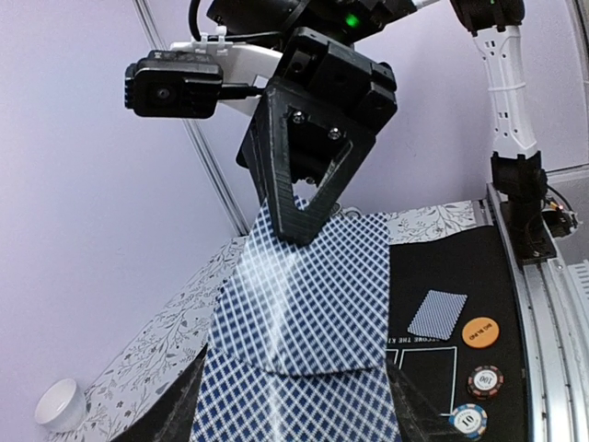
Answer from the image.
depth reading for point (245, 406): 7.4cm
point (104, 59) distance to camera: 64.4cm
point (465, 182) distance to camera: 66.5cm
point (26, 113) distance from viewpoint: 47.2cm
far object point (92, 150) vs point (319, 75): Point (92, 150)
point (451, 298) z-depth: 40.1cm
